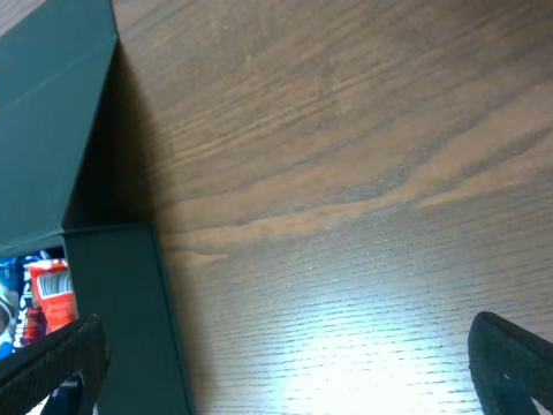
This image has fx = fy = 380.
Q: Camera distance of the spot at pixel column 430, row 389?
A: 22.1 centimeters
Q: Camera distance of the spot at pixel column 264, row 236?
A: 26.8 centimeters
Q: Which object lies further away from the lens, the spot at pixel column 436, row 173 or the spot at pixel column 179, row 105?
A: The spot at pixel column 179, row 105
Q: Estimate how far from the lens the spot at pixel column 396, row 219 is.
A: 22.4 centimeters
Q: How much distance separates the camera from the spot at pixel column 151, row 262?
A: 30.5 centimeters
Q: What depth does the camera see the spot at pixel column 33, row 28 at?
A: 38.5 centimeters
